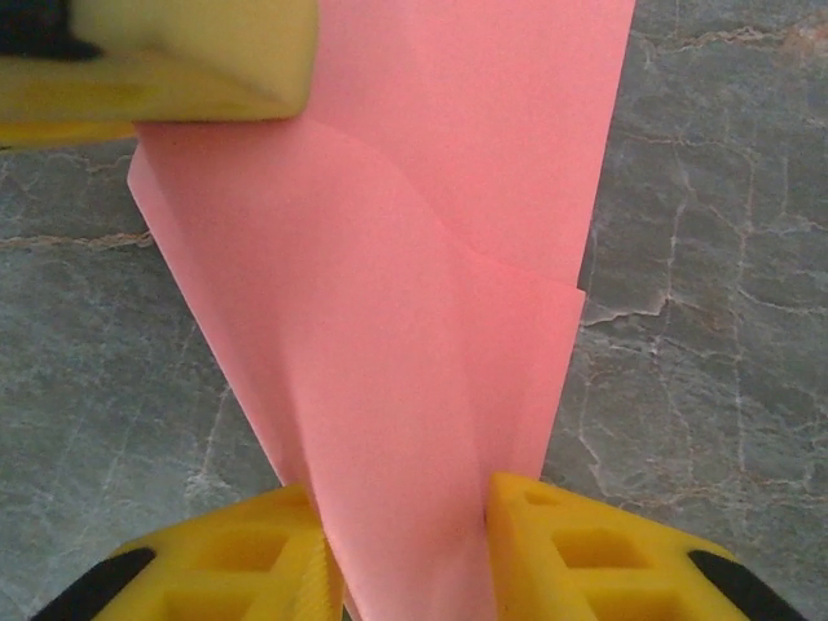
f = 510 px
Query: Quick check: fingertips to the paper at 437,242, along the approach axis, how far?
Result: 20 mm.
